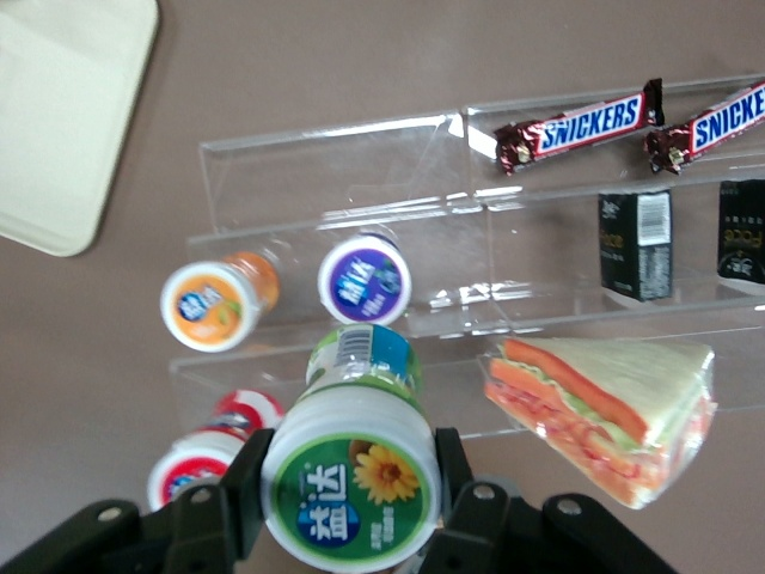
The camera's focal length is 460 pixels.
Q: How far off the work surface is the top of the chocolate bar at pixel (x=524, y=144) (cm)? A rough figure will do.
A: It reaches 5 centimeters.
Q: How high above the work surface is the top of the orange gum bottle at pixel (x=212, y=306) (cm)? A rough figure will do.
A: Its top is 17 centimeters up.
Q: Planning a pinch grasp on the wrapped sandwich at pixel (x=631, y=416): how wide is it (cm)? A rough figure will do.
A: Looks like 11 centimeters.
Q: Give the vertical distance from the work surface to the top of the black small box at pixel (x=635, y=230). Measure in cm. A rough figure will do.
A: It reaches 14 centimeters.
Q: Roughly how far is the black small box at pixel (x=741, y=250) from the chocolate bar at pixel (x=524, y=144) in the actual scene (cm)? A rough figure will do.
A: The distance is about 18 centimeters.
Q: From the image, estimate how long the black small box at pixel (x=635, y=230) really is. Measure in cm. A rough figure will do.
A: Estimated 7 centimeters.
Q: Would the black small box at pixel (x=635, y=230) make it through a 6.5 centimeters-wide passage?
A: yes
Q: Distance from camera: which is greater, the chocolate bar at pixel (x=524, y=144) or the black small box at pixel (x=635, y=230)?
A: It would be the chocolate bar.
